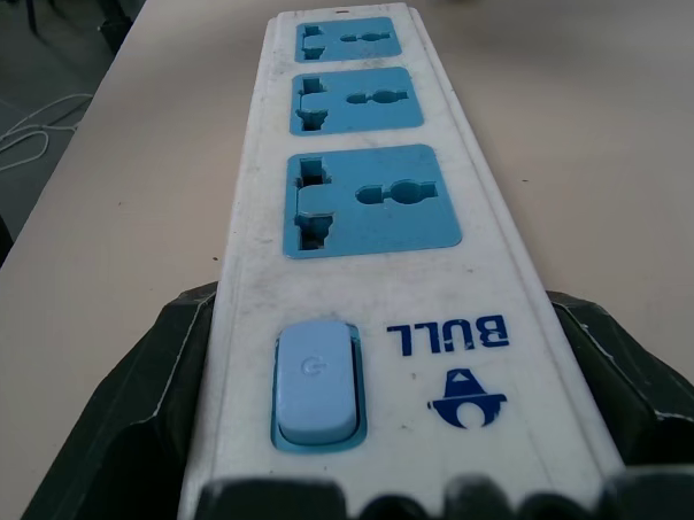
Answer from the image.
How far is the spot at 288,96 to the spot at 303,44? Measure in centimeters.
about 3.2 cm
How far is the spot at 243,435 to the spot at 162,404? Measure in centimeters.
about 1.2 cm
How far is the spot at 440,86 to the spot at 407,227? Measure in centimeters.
about 5.7 cm
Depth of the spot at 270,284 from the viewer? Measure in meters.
about 0.078 m
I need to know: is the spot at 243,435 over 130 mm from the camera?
no
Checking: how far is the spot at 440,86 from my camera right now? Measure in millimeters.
about 122 mm
